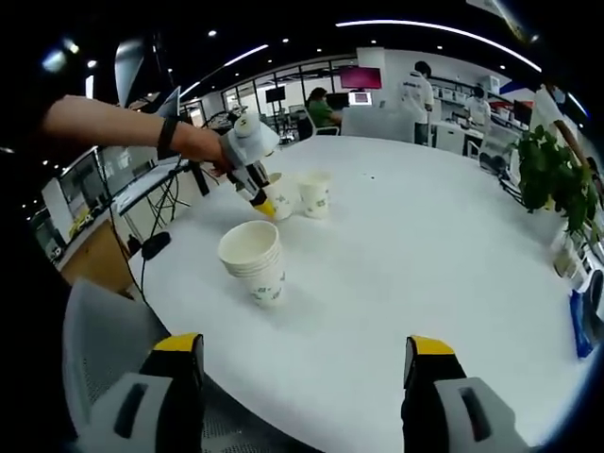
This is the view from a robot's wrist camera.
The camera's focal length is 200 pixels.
Estimate the actual length of the cup at (x=313, y=184). Measure in cm. Tell me briefly.
The maximum extent of the cup at (x=313, y=184) is roughly 9.8 centimeters.
I'm wondering whether the cup at (x=313, y=184) is less wide than 10 centimeters.
yes
